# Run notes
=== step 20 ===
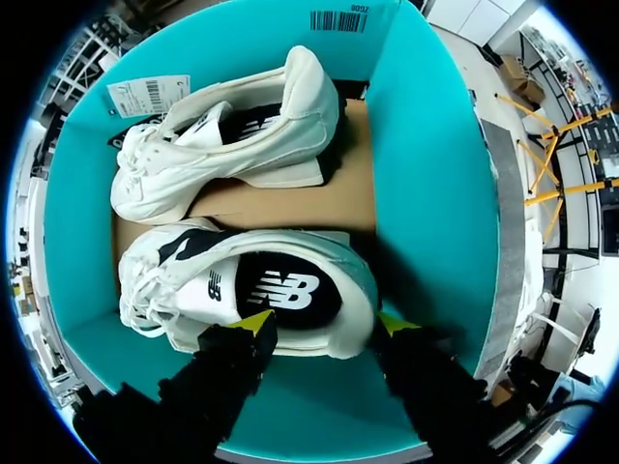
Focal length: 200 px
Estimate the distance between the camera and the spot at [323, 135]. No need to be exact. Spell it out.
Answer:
Five inches.
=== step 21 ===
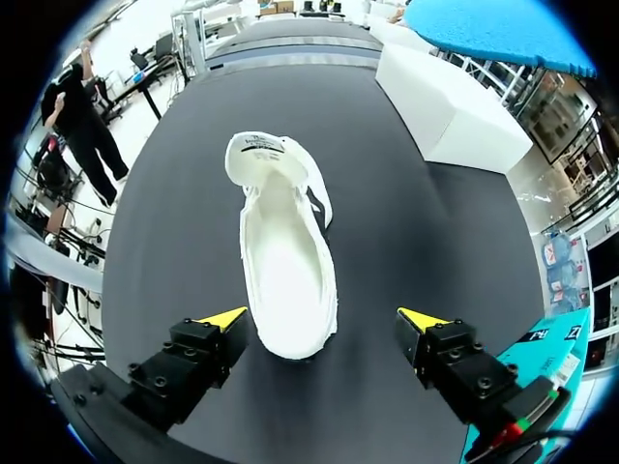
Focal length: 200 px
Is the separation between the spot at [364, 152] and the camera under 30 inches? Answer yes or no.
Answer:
Yes.
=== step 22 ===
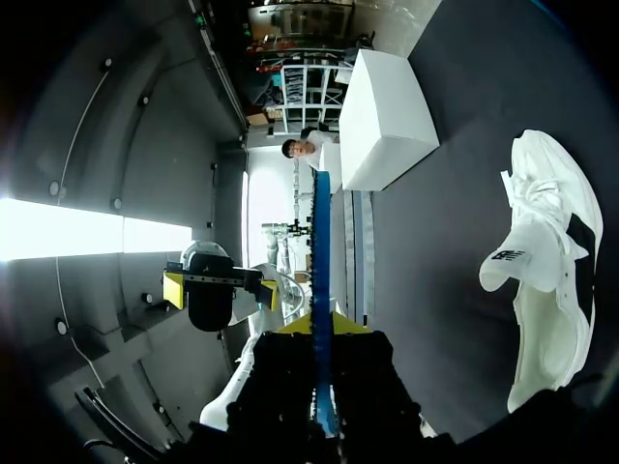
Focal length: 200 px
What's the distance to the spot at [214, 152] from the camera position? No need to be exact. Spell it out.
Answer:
One hundred seventy inches.
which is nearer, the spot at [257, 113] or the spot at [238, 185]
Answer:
The spot at [257, 113].
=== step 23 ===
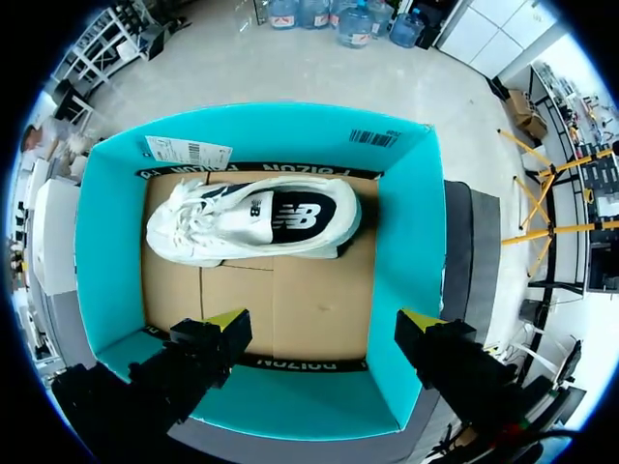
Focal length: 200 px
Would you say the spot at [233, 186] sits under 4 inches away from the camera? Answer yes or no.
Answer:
No.
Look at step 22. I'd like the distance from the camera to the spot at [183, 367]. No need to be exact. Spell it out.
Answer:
One hundred one inches.
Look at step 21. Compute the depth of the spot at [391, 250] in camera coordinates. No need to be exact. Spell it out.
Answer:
Eleven inches.
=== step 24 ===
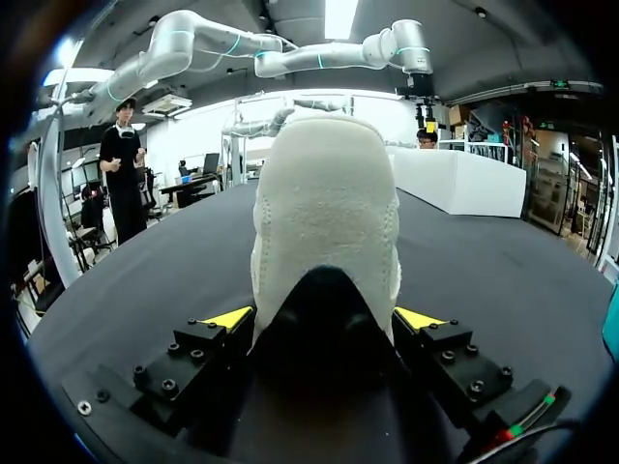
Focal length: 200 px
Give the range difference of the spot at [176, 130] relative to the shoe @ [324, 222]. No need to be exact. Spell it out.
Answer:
One hundred fifty-three inches.
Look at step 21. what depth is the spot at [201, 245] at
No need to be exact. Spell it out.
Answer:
Ten inches.
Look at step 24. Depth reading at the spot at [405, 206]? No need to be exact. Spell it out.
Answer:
Seventeen inches.
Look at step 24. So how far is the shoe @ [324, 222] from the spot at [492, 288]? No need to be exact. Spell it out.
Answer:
Eight inches.
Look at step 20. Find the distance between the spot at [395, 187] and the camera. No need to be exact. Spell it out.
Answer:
Six inches.
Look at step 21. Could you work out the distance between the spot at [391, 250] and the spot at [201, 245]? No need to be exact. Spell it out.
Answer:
Eleven inches.
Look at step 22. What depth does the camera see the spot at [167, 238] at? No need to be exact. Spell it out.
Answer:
Sixty-five inches.
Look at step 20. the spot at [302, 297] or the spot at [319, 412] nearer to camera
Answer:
The spot at [319, 412].
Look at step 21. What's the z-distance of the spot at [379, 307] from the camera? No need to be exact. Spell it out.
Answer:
Ten inches.
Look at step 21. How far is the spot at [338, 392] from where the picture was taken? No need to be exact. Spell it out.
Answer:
Eight inches.
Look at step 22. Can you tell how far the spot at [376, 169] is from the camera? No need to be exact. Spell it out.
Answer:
Twenty inches.
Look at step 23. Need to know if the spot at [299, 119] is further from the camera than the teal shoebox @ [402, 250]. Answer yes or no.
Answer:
No.
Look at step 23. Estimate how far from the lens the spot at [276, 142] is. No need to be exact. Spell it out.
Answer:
Seven inches.
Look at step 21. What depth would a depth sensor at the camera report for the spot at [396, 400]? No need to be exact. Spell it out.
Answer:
Eight inches.
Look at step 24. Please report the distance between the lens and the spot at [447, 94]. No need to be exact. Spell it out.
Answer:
One hundred twenty-seven inches.
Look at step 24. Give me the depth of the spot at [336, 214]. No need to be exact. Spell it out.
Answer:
Three inches.
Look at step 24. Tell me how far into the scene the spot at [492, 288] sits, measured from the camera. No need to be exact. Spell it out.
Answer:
Six inches.
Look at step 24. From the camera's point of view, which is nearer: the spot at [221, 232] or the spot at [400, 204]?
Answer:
The spot at [221, 232].
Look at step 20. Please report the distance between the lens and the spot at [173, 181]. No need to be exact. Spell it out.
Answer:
Five inches.
